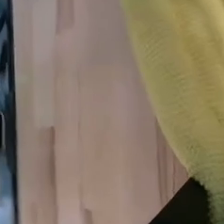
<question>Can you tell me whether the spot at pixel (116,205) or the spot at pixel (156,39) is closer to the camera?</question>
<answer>The spot at pixel (156,39)</answer>
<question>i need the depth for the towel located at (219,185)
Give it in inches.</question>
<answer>3.4 in</answer>
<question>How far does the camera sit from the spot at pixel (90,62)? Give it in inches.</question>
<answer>7.4 in</answer>
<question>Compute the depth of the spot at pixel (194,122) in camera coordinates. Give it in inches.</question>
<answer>3.9 in</answer>
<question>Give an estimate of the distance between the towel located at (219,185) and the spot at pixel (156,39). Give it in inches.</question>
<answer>2.4 in</answer>
